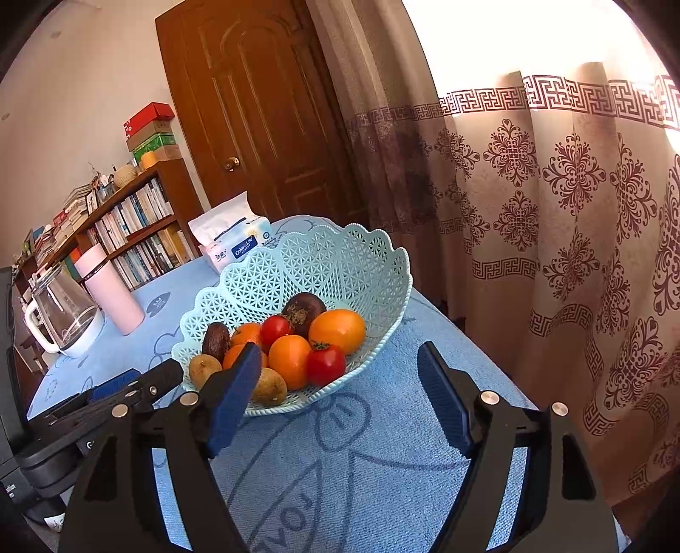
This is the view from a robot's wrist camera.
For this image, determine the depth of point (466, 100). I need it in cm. 38 cm
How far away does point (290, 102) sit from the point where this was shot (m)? 1.02 m
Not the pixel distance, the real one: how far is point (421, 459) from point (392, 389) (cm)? 6 cm
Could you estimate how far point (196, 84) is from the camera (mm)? 893 mm
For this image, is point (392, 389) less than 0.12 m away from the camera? nope
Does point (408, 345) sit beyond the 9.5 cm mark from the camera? yep
